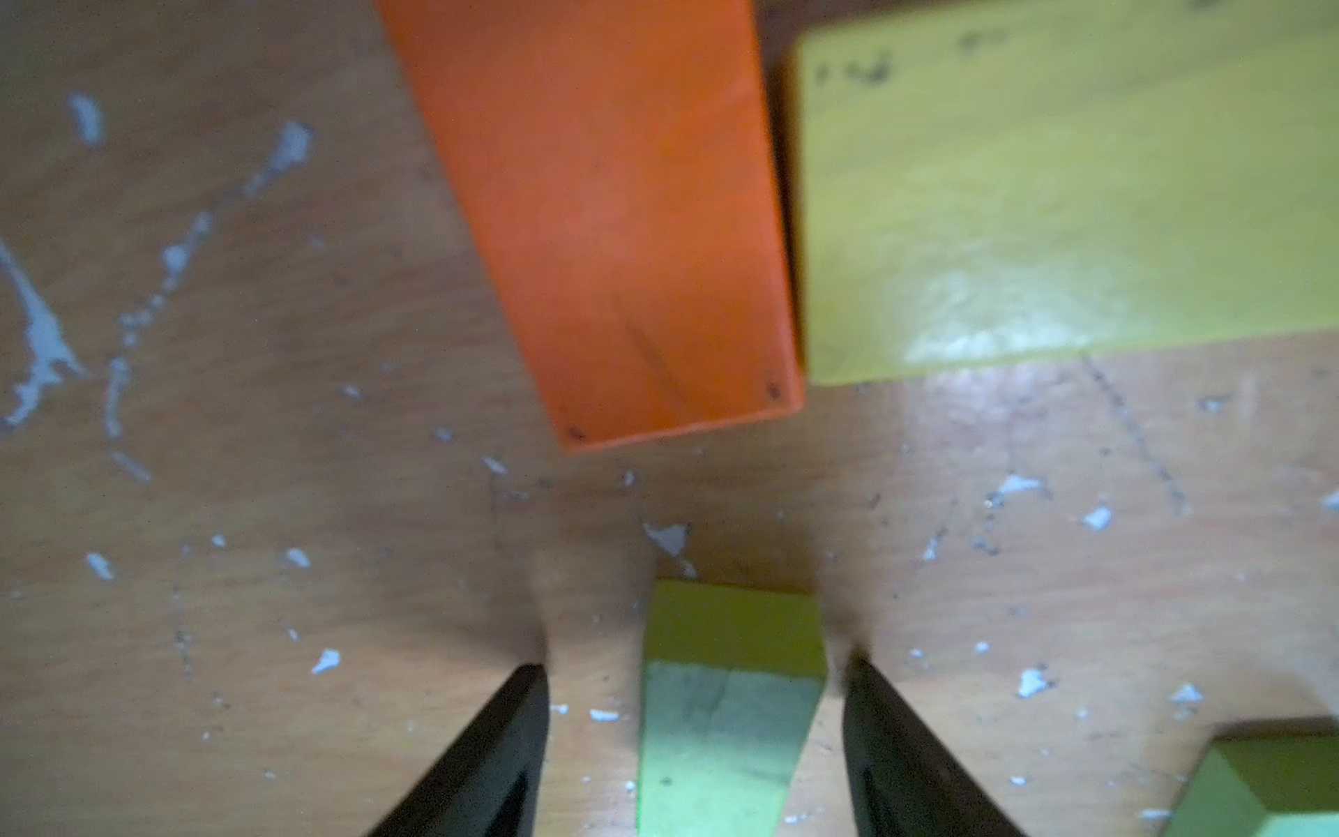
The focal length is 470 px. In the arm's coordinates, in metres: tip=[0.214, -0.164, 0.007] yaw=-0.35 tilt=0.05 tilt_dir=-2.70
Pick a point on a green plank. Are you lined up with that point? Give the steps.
Green plank: at (724, 732)
Where the gripper would land: (686, 688)
Gap right in the picture ≈ 0.008 m
Gap up in the picture ≈ 0.011 m, after correcting for the viewing angle (in raw pixels, the point is below the landing spot)
Picture right, in the arm's axes = (cos(yaw), sin(yaw)) = (cos(-0.35), sin(-0.35)) = (0.939, -0.343)
Picture up, in the arm's axes = (-sin(yaw), cos(yaw)) = (0.343, 0.939)
Move = gap right × picture right + gap up × picture up = 0.008 × (0.939, -0.343) + 0.011 × (0.343, 0.939) = (0.011, 0.008) m
Goal = tip + move = (0.214, -0.164) + (0.011, 0.008) = (0.225, -0.156) m
Length of the move = √(0.011² + 0.008²) = 0.014 m
Lined up (within 0.02 m)? 0.014 < 0.02, so yes
